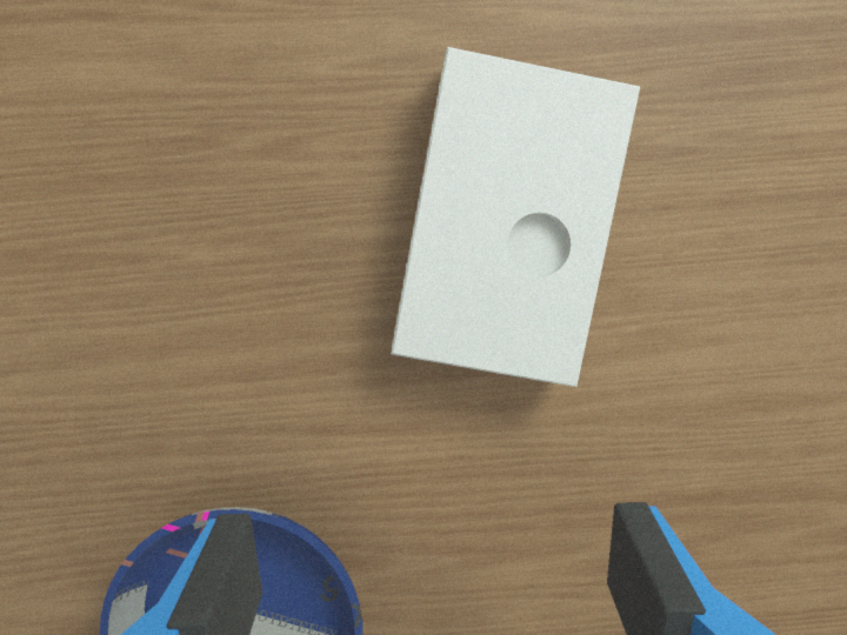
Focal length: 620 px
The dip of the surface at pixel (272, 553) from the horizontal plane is 0 deg.
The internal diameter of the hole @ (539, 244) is 0.7 inches.
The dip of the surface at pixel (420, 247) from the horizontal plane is 0 deg.
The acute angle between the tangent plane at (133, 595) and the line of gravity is 30 deg.
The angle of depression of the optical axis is 84 deg.
